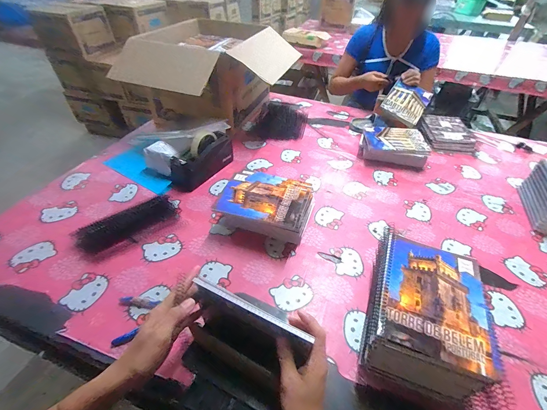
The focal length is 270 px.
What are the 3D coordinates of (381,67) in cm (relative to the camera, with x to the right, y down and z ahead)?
(50.1, -63.8, 124.2)

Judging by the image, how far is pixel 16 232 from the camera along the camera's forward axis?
27.41 inches

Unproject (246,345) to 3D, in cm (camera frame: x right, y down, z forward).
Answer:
(-5.3, 28.1, 55.9)

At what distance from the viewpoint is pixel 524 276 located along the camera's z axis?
2.013 ft

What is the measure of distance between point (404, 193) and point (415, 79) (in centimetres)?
57.3

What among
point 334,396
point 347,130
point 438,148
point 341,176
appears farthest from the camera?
point 347,130

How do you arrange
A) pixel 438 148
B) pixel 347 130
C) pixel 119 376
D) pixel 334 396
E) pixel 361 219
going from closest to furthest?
pixel 119 376 < pixel 334 396 < pixel 361 219 < pixel 438 148 < pixel 347 130

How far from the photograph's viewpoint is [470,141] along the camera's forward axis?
0.985m

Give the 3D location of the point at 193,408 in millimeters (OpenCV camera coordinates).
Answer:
(-125, 321, 444)

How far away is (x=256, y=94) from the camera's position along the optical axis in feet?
3.792

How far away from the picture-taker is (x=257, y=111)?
1.170 m

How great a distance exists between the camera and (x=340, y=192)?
32.19 inches

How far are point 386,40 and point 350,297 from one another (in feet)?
3.810

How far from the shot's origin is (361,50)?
4.133 feet

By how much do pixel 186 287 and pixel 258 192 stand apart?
319mm

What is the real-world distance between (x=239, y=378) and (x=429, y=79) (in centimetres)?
146.6

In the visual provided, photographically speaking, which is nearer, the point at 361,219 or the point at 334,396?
the point at 334,396

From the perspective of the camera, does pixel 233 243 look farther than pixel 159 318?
Yes

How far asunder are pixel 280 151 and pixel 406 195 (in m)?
0.443

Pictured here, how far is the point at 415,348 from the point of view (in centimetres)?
36.7

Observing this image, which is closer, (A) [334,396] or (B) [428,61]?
(A) [334,396]

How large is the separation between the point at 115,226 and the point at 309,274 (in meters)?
0.482

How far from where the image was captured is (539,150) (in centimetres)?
102.7
